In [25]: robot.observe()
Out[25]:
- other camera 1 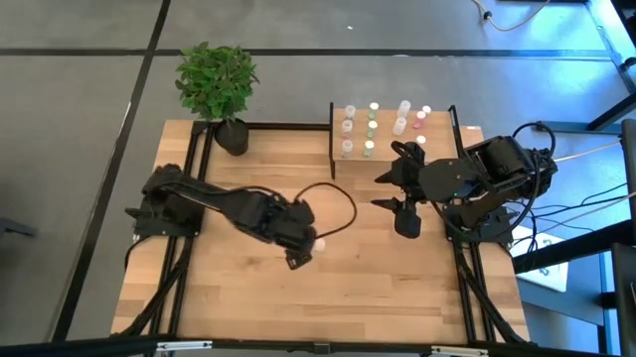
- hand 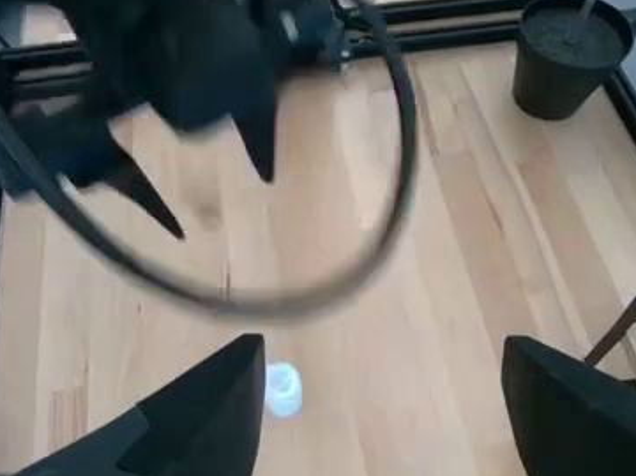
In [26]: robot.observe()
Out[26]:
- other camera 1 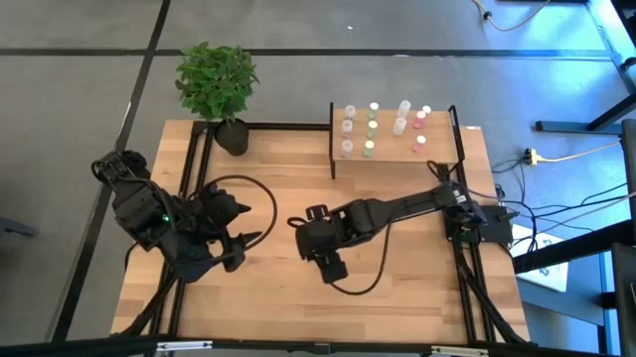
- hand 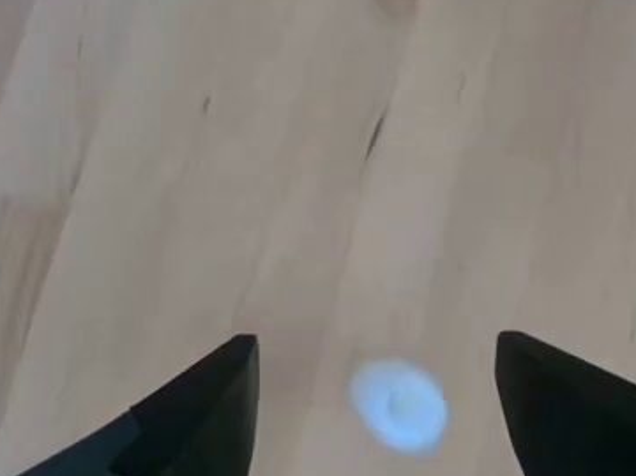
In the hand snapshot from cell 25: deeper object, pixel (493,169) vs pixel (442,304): Pixel (493,169).
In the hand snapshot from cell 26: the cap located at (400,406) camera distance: 28.7cm.
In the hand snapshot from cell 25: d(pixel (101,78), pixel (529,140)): 53.3cm.
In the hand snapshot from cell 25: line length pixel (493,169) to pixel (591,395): 59.6cm.
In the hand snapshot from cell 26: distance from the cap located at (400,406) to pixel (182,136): 17.7cm.
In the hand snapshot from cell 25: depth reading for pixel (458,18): 76.1cm.
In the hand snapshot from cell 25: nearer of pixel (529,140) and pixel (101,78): Pixel (101,78).
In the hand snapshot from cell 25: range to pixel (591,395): 7.7cm.
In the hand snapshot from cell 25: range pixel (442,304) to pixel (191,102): 39.5cm.
